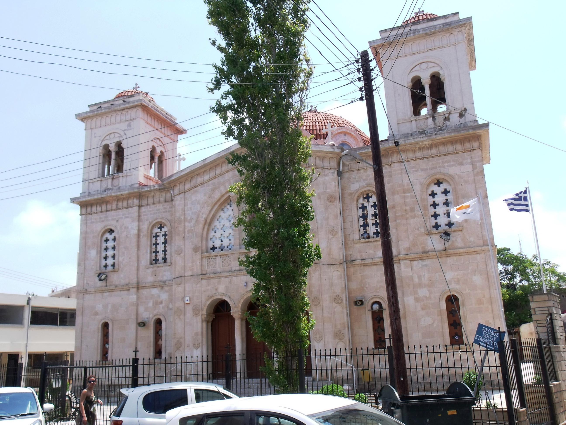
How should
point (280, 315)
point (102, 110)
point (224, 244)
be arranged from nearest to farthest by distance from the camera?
point (280, 315), point (224, 244), point (102, 110)

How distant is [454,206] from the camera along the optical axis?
18.7 metres

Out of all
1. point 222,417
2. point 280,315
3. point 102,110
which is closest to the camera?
point 222,417

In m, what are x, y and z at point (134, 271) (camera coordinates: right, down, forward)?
(-6.65, 2.64, 23.14)

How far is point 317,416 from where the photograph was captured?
17.5ft

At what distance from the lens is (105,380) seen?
21906 millimetres

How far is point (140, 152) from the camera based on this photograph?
81.9ft

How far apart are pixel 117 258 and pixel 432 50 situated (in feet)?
53.7

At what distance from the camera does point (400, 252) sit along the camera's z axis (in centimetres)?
1883

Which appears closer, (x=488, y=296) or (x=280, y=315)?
(x=280, y=315)

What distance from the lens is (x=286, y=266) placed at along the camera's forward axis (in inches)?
490

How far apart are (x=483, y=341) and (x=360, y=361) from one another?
321 inches

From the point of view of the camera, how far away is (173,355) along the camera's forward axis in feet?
68.8

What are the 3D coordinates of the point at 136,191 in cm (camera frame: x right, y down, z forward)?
(-674, -98, 2380)

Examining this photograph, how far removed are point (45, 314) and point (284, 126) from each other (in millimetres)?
31824

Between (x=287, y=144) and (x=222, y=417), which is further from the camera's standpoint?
(x=287, y=144)

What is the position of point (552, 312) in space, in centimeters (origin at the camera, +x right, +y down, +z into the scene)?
(713, 265, 1370)

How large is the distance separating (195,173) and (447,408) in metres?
16.0

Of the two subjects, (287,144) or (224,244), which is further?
(224,244)

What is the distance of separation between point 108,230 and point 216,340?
7.81 metres

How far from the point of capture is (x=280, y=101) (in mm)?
13711

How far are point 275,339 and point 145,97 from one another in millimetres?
17012

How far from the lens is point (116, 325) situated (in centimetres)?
2295
